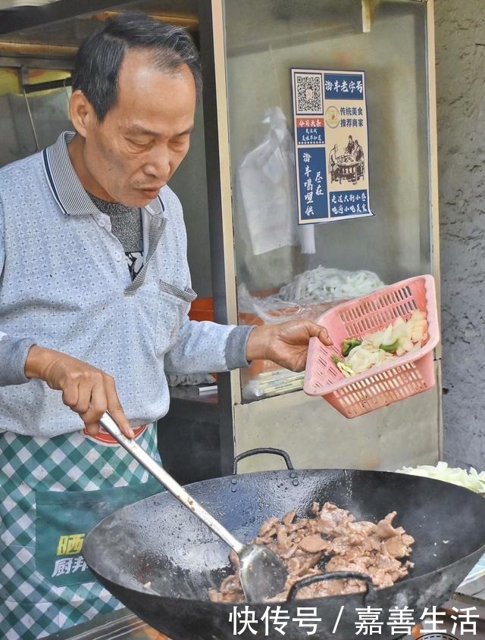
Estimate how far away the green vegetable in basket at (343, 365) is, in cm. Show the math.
Endpoints: (332, 355), (353, 375)
True size ≈ 8.8 cm
Apparent size = √((353 − 332)² + (375 − 355)²) = 29 px
Focal length ≈ 870 px
Depth = focal length × true size / apparent size = 870 × 8.8 / 29 = 264.0 cm
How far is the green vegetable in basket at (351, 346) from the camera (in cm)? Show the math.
Endpoints: (342, 355), (361, 339)
True size ≈ 7.9 cm
Apparent size = √((361 − 342)² + (355 − 339)²) = 25 px
Depth = focal length × true size / apparent size = 870 × 7.9 / 25 = 274.9 cm
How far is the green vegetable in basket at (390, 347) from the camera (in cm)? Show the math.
Endpoints: (379, 346), (399, 346)
True size ≈ 6.3 cm
Apparent size = 399 − 379 = 20 px
Depth = focal length × true size / apparent size = 870 × 6.3 / 20 = 274.1 cm
